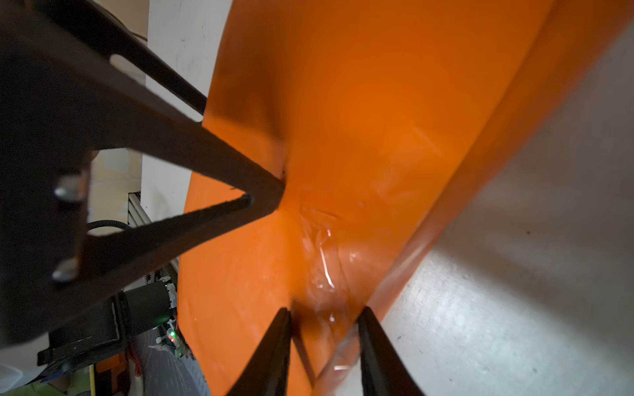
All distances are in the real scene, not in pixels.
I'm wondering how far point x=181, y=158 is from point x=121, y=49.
about 9.0cm
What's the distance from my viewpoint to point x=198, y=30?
about 29.3cm
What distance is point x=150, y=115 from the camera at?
about 5.1cm
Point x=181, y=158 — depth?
about 6.1cm
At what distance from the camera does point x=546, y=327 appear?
about 10.3cm
